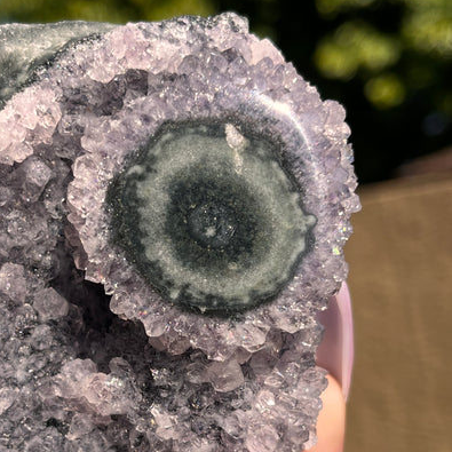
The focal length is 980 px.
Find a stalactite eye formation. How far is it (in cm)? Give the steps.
Position in the image: (211, 217)
Opposite edges: (133, 158), (291, 277)
Size in pixels = √((291 - 133)² + (277 - 158)²) = 198 px
True size ≈ 3.2 cm
Distance from the camera = focal length × true size / size in pixels = 980 × 3.2 / 198 = 15.8 cm
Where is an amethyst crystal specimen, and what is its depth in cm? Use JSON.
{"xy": [124, 303], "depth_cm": 15.8}
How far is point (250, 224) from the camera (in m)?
0.16
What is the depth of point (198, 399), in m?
0.17
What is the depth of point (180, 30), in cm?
16.5
